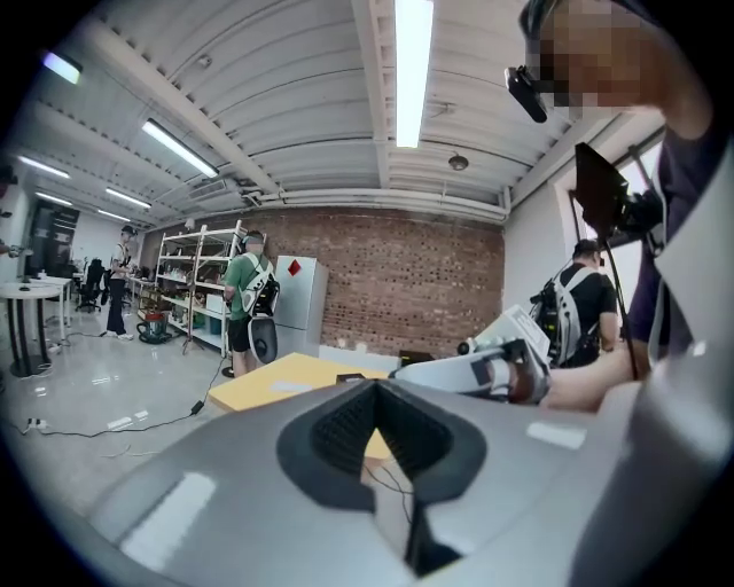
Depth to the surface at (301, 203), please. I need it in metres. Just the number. 2.38
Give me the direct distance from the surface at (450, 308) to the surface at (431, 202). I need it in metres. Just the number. 1.46
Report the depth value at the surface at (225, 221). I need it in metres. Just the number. 2.80
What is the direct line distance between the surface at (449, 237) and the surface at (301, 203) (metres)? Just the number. 2.27
